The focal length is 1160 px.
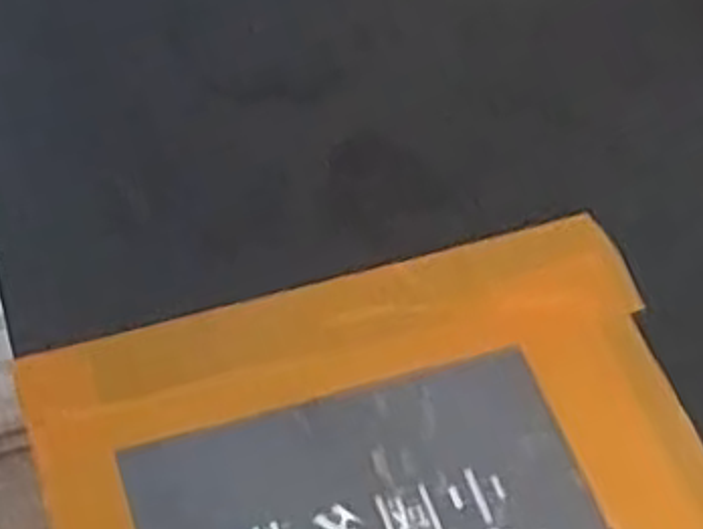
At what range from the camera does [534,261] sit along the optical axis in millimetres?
443

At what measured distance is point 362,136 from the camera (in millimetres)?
465

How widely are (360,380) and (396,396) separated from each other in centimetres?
1.3

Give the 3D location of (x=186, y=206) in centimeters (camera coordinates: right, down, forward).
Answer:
(-6.5, -2.3, 45.8)

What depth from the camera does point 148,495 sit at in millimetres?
373

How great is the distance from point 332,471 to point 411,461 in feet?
0.09

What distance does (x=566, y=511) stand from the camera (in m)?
0.39

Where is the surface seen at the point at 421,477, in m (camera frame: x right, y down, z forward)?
(0.021, 0.068, 0.391)

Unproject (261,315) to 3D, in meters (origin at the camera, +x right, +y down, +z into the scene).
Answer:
(-0.032, 0.018, 0.413)

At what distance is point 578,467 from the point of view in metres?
0.40

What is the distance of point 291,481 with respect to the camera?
1.254 ft

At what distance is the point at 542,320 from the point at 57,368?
171 mm

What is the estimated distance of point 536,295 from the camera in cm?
43.5

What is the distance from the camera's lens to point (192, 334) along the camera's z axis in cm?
40.8

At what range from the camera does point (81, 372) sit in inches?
15.40
